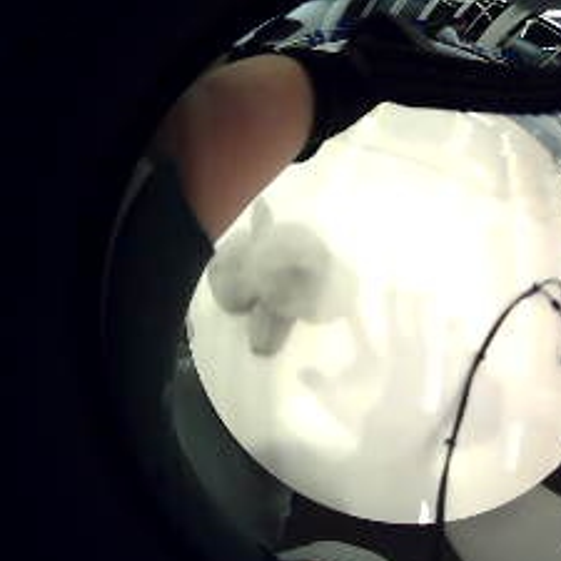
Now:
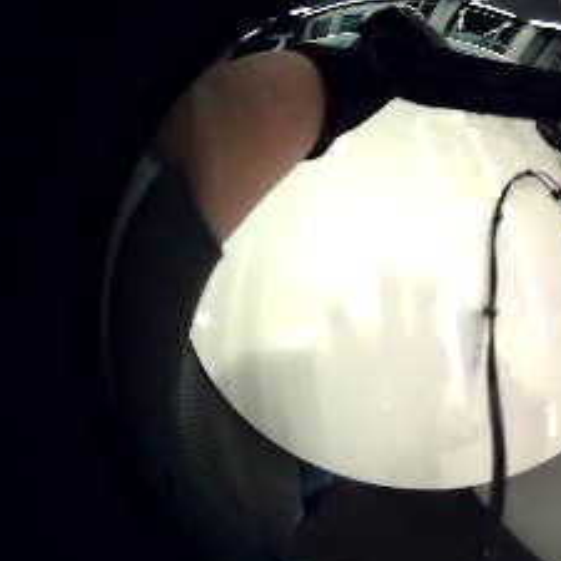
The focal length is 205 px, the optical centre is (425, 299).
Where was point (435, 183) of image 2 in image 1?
[439, 317]
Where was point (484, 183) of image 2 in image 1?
[491, 310]
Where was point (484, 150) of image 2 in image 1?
[507, 254]
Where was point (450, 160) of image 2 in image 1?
[464, 279]
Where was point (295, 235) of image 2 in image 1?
[303, 363]
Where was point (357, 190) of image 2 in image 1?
[361, 323]
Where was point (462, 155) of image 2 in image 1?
[480, 268]
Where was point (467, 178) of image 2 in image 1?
[475, 305]
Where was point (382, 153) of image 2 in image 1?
[393, 265]
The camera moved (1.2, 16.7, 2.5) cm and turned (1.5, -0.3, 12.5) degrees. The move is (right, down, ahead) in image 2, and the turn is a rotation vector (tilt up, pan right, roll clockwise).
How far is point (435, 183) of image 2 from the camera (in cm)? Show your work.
In image 1: (439, 317)
Lens distortion: too large to triangulate
Estimated depth ≈ 22.6 cm
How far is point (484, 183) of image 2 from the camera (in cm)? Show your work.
In image 1: (491, 310)
Lens distortion: too large to triangulate
Estimated depth ≈ 25.3 cm
